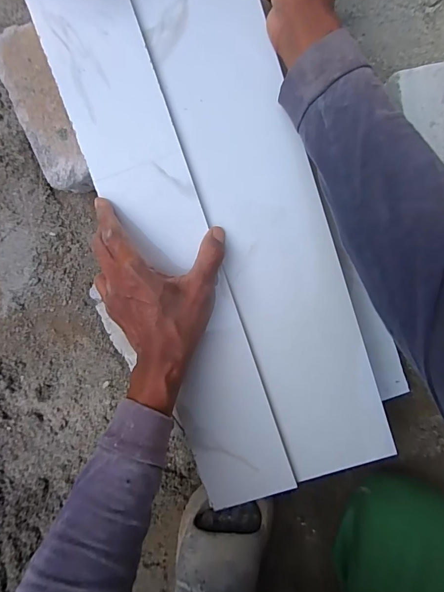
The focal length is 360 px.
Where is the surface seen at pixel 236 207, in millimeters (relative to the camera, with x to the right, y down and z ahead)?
(16, -95, 371)

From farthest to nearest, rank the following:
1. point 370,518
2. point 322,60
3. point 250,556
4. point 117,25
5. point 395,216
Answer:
point 250,556 → point 370,518 → point 117,25 → point 322,60 → point 395,216

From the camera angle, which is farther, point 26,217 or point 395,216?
point 26,217

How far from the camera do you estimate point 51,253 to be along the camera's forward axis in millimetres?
478

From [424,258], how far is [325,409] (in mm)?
243

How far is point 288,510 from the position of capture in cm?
54.4

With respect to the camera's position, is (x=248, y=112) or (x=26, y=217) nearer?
(x=248, y=112)

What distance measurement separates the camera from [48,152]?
386 millimetres

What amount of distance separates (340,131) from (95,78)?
253mm

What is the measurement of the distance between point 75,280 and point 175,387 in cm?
23.4

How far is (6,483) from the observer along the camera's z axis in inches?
21.74

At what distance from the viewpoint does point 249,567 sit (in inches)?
19.58

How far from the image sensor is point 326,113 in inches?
11.17

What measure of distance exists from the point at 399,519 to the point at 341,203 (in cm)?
37.0

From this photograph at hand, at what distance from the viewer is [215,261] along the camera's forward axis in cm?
35.8

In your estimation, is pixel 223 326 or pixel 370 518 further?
pixel 370 518

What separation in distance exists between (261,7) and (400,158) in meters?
0.222

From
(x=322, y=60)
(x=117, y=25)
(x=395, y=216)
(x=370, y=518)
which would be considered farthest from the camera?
(x=370, y=518)

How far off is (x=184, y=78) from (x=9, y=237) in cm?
30.7

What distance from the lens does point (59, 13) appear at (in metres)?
0.338

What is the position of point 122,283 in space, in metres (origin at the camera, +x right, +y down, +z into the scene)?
(-0.092, -0.014, 0.340)

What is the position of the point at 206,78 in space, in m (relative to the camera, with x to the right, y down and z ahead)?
(-0.016, -0.225, 0.347)

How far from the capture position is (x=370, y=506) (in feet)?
1.495
